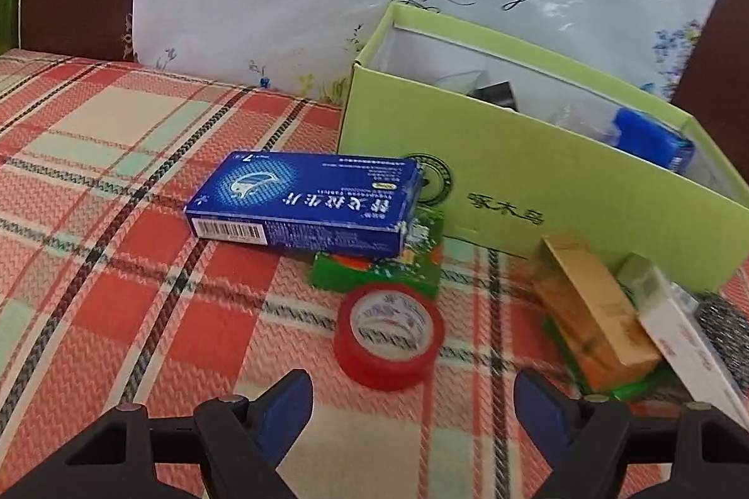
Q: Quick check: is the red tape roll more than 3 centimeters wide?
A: yes
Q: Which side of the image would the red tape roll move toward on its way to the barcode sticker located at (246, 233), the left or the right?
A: left
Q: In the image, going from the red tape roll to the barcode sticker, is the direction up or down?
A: up
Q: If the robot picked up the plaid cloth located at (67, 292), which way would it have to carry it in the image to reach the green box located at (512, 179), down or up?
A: up
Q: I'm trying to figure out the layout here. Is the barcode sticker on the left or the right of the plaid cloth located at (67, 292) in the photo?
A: right
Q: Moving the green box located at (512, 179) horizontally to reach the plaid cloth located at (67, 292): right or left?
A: left
